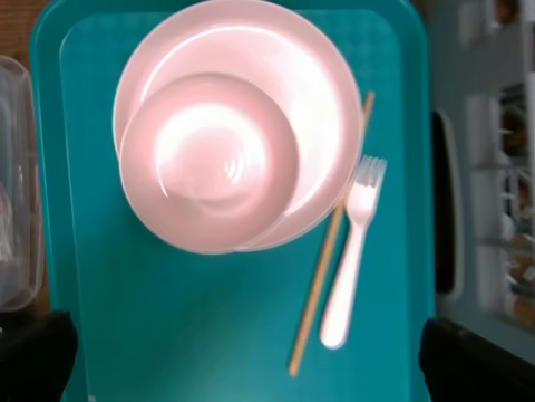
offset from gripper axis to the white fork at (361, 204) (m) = right: 0.091 / down: 0.059
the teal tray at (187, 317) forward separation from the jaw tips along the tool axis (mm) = 151
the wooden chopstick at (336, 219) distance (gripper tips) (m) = 0.213
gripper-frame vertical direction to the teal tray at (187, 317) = down
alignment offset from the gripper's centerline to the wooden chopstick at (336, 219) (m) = right: 0.071 / down: 0.070
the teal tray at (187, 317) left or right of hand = left
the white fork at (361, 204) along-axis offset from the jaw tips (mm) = 191
